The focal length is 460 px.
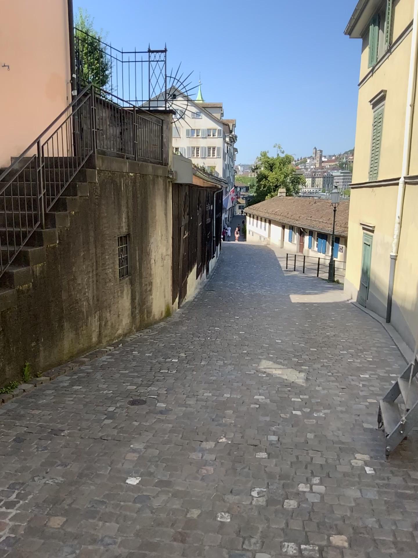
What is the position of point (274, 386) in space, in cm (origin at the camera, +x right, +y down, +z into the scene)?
(67, 113, 485)

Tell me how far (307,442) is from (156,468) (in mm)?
1167

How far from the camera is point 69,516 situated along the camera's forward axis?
8.22 ft

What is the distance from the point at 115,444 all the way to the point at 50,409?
3.28ft

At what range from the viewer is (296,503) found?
105 inches

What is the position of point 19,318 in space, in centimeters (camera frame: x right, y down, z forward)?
(-195, 42, 475)

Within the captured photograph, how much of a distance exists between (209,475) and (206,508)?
0.37m

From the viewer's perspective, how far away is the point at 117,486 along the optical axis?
2.82 meters

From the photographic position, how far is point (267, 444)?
135 inches

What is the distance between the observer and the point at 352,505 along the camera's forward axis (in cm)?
265

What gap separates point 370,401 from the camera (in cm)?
447

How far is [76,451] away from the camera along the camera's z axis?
329 centimetres

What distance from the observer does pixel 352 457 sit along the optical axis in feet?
10.7

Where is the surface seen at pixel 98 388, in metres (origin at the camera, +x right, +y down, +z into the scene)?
(-1.15, 1.13, 4.76)

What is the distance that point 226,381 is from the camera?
16.4ft
